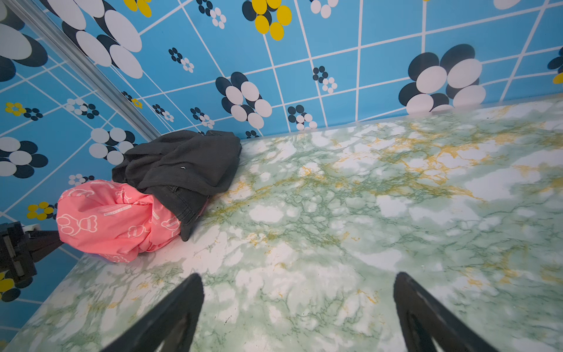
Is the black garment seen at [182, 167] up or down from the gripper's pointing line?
Go down.
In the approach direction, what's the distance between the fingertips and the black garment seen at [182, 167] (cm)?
Roughly 34.1 centimetres.
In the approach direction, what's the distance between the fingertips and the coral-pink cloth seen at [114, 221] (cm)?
Roughly 22.5 centimetres.
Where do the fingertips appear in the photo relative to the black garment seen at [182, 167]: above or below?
In the photo, the fingertips are below the black garment seen at [182, 167].
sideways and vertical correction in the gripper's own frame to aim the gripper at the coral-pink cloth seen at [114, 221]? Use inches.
It's 13.1 inches left and 6.1 inches down.
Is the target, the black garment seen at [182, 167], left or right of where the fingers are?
Going by the photo, left.
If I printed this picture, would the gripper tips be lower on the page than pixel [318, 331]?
No.
